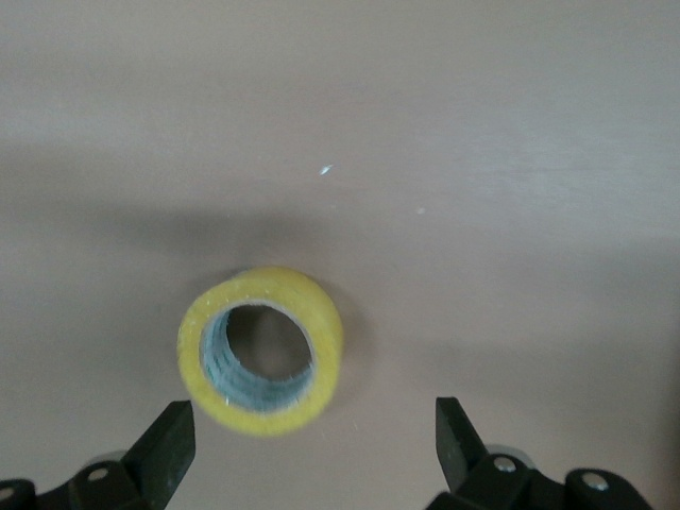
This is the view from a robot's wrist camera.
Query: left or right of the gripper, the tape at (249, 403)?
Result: For the tape, it's left.
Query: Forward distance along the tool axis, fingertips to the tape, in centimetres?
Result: 10.7 cm in the pointing direction.
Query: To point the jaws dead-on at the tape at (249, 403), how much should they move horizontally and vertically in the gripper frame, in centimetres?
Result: It's 5.1 cm to the left and 5.1 cm down.
